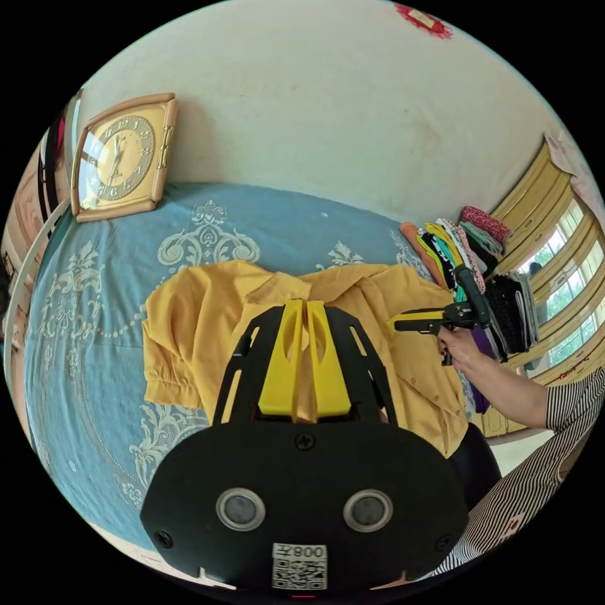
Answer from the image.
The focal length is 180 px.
Question: From this vantage point, how far off is point x=158, y=328? (Unit: m)
Answer: 0.230 m

Question: Estimate the distance between the camera and point x=243, y=250. (Unit: m)
Answer: 0.403 m

Question: How far back from the lens is point x=420, y=188? (Unit: m)
Answer: 0.678 m

Question: depth from camera for point x=406, y=213
(Unit: m)
Answer: 0.825 m

